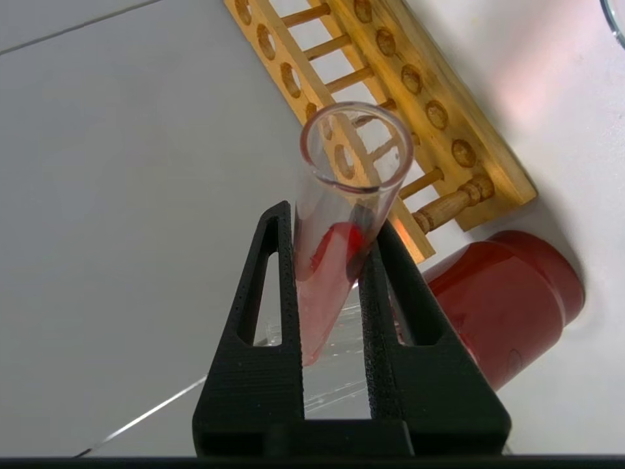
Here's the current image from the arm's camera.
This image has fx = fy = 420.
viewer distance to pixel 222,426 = 67 millimeters
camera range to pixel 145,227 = 409 millimeters
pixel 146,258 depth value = 402 millimeters
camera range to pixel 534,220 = 264 millimeters
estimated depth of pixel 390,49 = 282 millimeters
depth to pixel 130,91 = 438 millimeters
